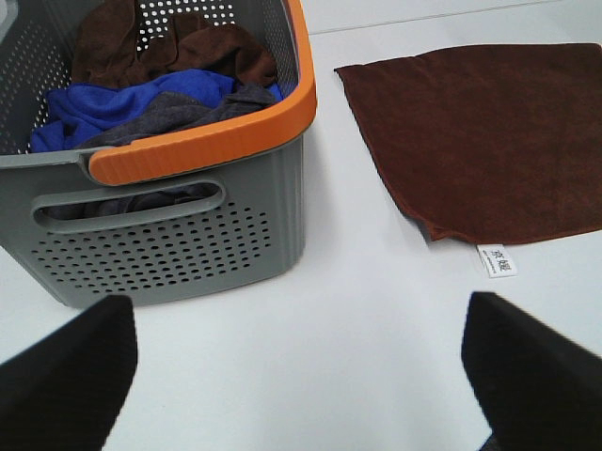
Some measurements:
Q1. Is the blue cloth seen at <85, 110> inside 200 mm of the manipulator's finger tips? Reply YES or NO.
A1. NO.

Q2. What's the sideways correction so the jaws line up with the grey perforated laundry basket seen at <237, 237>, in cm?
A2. left by 4.5

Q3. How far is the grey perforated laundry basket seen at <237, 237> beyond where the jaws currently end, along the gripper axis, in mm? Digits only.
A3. 226

